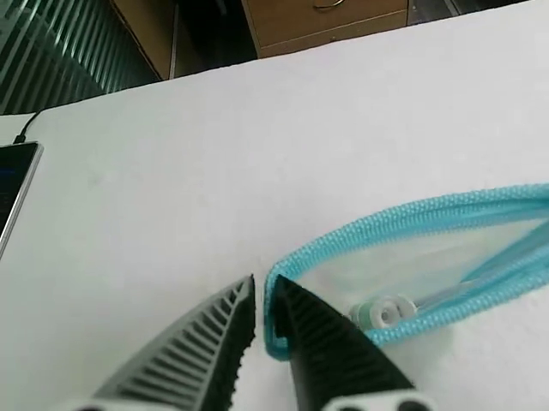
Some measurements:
Query: Can you tell me whether the surface at (520, 55) or the pouch near (429, 248) is closer to the camera?
Result: That's the pouch near (429, 248).
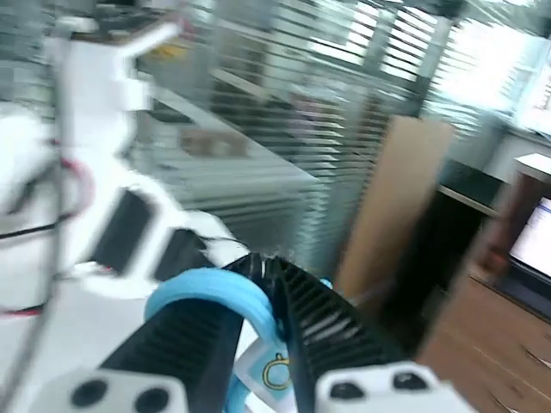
Query: Can you tell me whether the surface at (191, 120) or the surface at (424, 282) is closer to the camera?
Result: That's the surface at (191, 120).
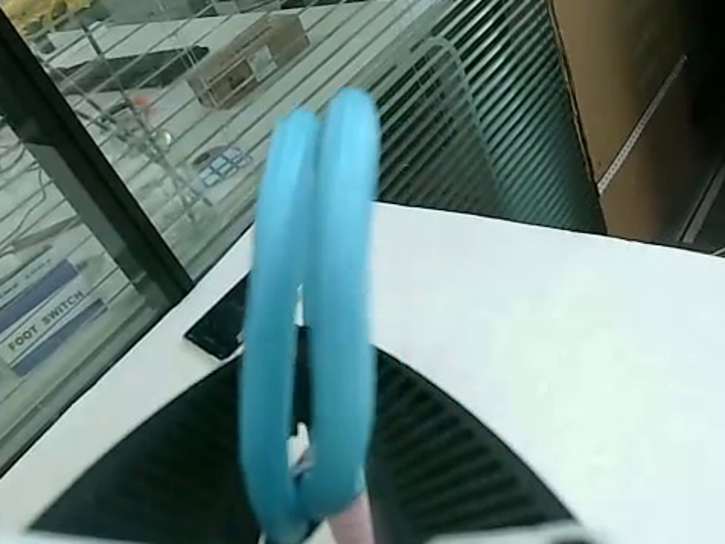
Query: Can you tell me whether the surface at (253, 119) or the surface at (31, 177) is closer to the camera?
Result: That's the surface at (31, 177).
